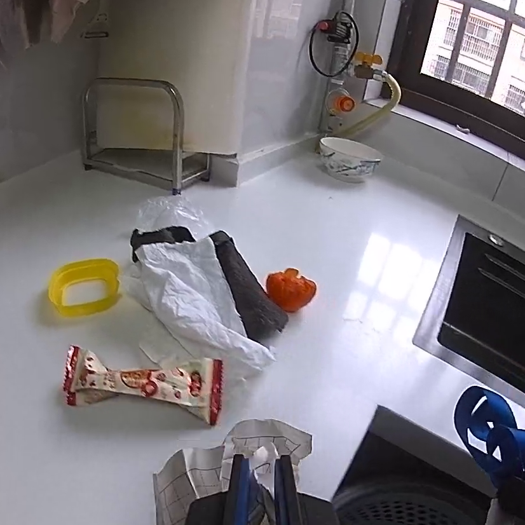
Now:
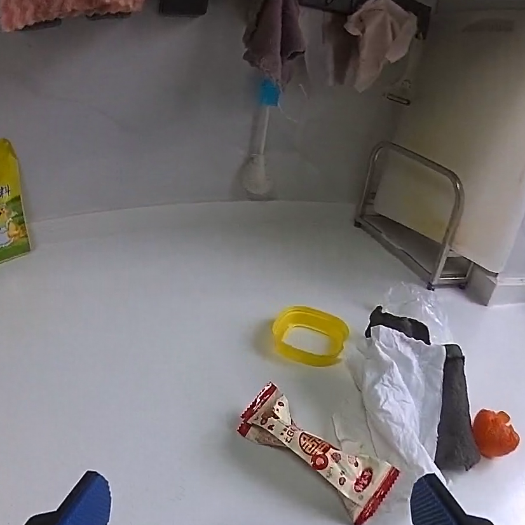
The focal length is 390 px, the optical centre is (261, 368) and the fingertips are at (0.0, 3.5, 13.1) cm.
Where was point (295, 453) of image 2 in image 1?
[125, 393]
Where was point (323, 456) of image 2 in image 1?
[150, 382]
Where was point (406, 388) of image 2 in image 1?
[191, 289]
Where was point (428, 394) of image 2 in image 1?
[213, 284]
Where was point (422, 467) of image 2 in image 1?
[239, 347]
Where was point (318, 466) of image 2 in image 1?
[150, 393]
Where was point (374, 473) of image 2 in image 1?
[201, 373]
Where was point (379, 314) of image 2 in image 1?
[138, 236]
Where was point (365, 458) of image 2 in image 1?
[186, 365]
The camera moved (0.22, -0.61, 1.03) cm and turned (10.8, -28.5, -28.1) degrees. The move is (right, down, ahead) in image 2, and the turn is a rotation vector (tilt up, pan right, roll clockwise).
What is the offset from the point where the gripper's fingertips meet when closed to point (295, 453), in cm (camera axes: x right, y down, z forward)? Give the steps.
Match in image 1: (125, 393)
Lens distortion: small
Corrected for the turn = (125, 393) rotated by (-10.8, 28.5, 28.1) degrees = (303, 445)
Disparity in x = 303 - 295 = 8 px, too small to triangulate
Depth ≈ 28.9 cm
Right of the camera = (x - centre x) * depth / focal length = (295 - 261) * 28.9 / 390 = 2.5 cm
Down from the camera = (y - centre y) * depth / focal length = (453 - 368) * 28.9 / 390 = 6.3 cm
Offset = (right, down, depth) - fingertips = (2.5, 6.3, 28.9) - (0.0, 3.5, 13.1) = (2.5, 2.8, 15.8) cm
Would the fingertips close on that exact spot? no
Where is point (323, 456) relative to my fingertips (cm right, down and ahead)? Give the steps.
Match in image 1: (150, 382)
Lens distortion: small
Corrected for the turn = (150, 382) rotated by (-10.8, 28.5, 28.1) degrees = (329, 448)
Disparity in y = 448 - 456 = -8 px, too small to triangulate
Depth ≈ 25.0 cm
Right of the camera ≈ 4.1 cm
Down from the camera ≈ 5.8 cm
Offset = (right, down, depth) - fingertips = (4.1, 5.8, 25.0) - (0.0, 3.5, 13.1) = (4.1, 2.3, 11.9) cm
Would the fingertips close on that exact spot? no
